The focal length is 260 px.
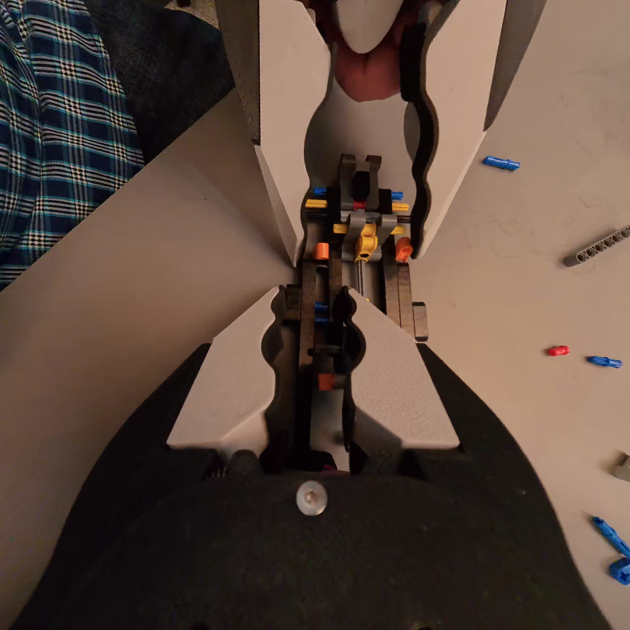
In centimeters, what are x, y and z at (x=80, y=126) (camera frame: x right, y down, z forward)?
(-14.1, -11.4, 16.0)

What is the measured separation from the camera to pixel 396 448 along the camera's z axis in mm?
64

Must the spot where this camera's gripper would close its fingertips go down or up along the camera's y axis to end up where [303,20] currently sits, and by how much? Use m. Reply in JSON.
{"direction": "up", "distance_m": 0.081}

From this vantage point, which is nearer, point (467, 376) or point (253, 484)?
point (253, 484)

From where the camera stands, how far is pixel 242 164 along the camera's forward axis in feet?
0.56

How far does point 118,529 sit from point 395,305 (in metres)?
0.14

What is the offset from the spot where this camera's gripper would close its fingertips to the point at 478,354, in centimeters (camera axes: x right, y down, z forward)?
(9.9, 3.9, 0.9)

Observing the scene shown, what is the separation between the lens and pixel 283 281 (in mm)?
159

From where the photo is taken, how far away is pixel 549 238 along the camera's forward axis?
182mm

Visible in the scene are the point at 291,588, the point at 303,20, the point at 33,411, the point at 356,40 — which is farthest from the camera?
the point at 33,411

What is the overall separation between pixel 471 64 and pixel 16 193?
21.9 centimetres

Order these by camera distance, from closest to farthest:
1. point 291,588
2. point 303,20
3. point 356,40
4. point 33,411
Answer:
point 291,588, point 303,20, point 356,40, point 33,411

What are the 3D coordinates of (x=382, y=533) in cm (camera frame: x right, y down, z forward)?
(1.2, 3.7, 4.5)

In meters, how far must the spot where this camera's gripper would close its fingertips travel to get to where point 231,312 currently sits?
0.05

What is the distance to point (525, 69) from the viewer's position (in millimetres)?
209

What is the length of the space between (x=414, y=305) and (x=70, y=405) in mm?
190

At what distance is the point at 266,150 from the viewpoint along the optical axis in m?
0.11

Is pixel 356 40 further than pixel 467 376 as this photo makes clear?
No

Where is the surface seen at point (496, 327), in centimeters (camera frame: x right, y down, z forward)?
(11.4, 0.8, 16.6)

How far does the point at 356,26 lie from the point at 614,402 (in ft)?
0.81

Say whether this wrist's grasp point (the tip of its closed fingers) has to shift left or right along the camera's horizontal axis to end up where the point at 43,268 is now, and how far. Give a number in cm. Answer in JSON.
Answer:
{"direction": "left", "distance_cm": 15.0}

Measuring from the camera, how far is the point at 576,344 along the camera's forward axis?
0.17 meters

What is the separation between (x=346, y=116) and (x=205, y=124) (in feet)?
0.31

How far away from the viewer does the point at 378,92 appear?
0.450ft

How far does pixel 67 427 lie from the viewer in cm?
13.3

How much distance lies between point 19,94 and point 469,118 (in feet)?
0.73
